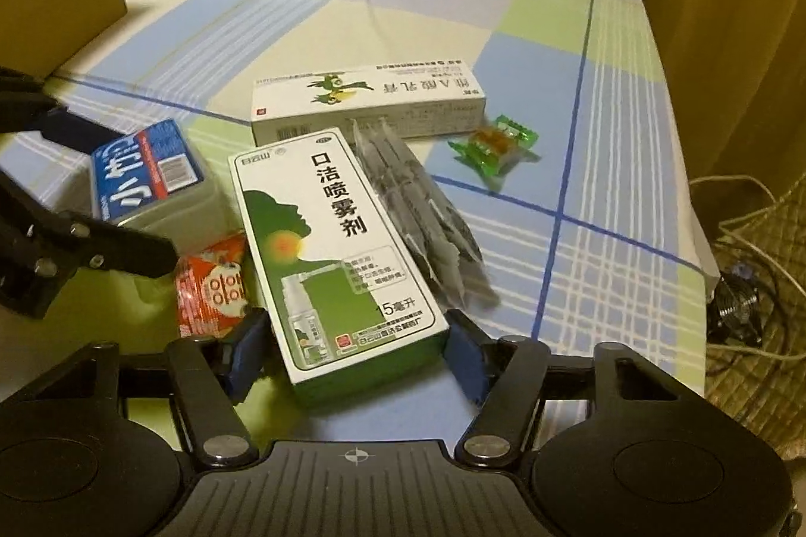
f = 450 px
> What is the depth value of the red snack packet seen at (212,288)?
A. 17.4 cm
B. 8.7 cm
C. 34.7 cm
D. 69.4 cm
A
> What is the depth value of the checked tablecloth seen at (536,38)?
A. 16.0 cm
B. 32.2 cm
B
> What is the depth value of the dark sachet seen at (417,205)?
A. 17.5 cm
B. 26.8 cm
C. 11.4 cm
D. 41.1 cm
A
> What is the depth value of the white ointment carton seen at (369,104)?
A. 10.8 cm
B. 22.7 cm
B
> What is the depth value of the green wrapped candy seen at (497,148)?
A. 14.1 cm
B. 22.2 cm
B
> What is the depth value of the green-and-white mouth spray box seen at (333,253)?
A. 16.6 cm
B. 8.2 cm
A
